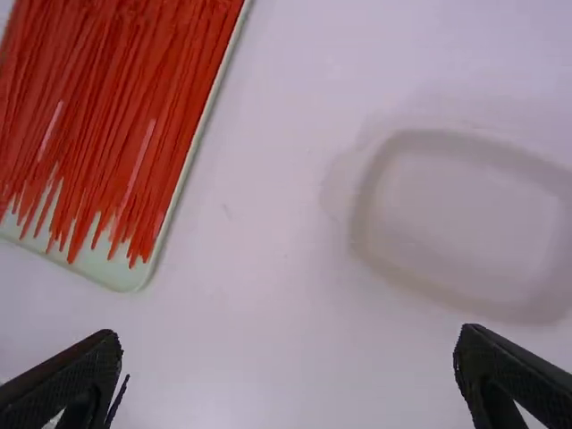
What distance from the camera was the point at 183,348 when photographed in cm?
34.9

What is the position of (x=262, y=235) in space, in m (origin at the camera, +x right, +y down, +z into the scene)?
(-0.024, 0.016, 0.338)

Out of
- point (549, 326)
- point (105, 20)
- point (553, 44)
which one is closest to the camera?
point (549, 326)

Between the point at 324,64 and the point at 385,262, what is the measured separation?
0.19 metres

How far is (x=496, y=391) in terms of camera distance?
3.17 inches

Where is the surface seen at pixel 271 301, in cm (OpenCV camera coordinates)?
(-1.5, 7.9, 33.5)

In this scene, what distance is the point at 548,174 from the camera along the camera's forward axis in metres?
0.28

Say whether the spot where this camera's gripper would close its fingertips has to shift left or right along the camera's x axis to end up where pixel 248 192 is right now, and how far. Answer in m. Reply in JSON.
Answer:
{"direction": "left", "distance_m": 0.038}

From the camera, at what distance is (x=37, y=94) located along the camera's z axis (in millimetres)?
383

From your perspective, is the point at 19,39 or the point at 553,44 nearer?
the point at 553,44

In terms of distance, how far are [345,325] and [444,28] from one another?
0.28 metres

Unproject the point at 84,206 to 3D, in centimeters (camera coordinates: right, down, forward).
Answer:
(-21.5, -1.2, 36.9)

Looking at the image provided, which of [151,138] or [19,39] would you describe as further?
[19,39]

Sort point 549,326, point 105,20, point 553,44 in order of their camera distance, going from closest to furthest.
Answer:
point 549,326, point 553,44, point 105,20

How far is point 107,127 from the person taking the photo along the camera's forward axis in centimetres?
36.5

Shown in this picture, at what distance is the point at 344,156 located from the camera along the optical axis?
0.940ft

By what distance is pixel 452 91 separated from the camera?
31.1 centimetres

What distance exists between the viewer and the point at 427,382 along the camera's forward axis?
0.31 metres

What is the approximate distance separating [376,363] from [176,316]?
0.20 metres

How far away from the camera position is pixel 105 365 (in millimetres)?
87

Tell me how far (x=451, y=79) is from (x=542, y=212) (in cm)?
13.8

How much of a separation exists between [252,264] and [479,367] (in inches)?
10.54

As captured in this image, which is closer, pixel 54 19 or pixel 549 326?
pixel 549 326

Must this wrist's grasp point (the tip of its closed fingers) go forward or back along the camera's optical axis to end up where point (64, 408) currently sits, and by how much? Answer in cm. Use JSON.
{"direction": "back", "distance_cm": 2.1}

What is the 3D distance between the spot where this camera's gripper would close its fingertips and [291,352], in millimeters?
252

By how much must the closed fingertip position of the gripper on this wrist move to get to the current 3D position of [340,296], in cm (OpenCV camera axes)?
(4.9, 3.7, 22.8)

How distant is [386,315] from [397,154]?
14.5 centimetres
